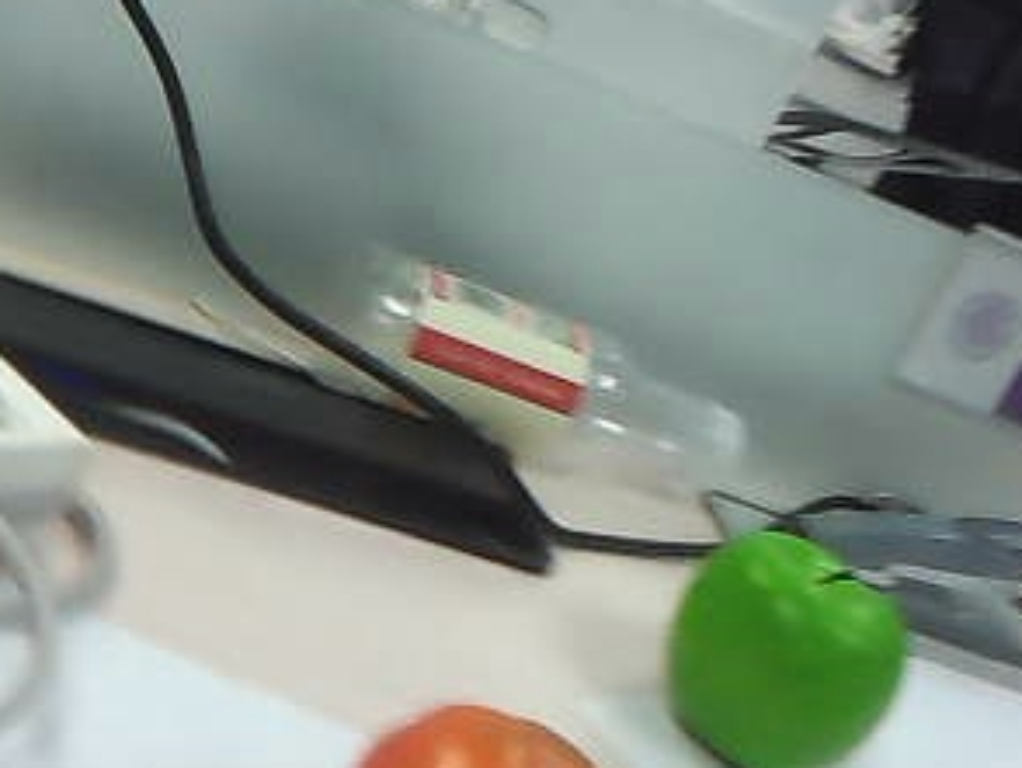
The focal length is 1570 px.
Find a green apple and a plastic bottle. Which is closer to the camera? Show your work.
Green apple: pixel (787, 655), depth ~ 52.4 cm
Plastic bottle: pixel (561, 394), depth ~ 68.7 cm
Comparison: 52.4 < 68.7
Answer: green apple
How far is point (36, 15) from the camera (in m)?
0.660
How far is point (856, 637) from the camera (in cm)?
52.8
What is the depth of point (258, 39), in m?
0.680
